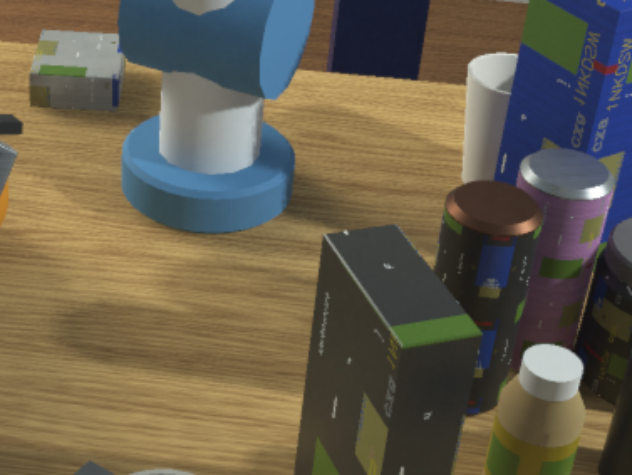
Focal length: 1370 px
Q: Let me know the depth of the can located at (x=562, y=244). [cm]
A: 79.7 centimeters.
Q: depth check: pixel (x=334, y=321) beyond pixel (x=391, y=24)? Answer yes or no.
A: No.
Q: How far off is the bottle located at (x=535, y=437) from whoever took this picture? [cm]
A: 71.8 centimeters.
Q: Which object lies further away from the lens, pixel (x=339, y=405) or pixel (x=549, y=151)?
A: Pixel (x=549, y=151).
